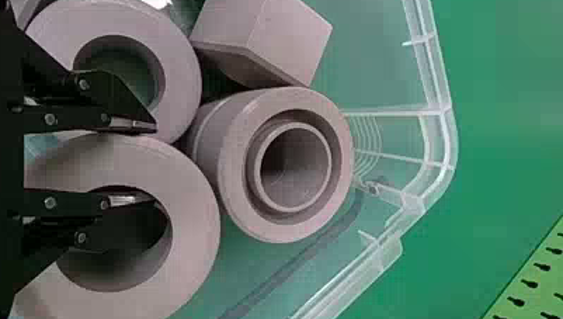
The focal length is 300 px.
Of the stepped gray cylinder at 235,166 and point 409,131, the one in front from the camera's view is the stepped gray cylinder at 235,166.
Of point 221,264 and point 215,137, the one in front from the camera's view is point 215,137.
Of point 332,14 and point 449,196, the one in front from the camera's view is point 332,14.
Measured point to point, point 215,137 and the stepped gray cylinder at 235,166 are 2.3 cm apart.
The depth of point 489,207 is 51.7 cm.
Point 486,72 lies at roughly 46.7 cm from the camera.
